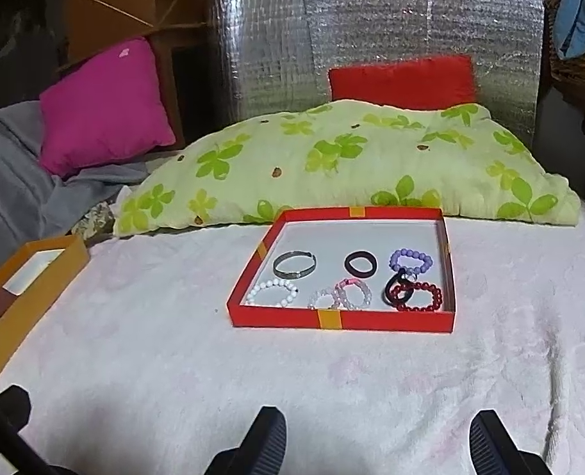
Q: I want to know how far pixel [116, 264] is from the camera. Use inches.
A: 27 inches
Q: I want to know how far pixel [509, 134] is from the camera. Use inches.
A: 31 inches
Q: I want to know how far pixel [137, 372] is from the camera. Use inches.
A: 17 inches
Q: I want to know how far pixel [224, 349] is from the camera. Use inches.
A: 18 inches
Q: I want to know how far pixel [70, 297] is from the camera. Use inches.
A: 25 inches
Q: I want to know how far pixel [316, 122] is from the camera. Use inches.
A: 32 inches
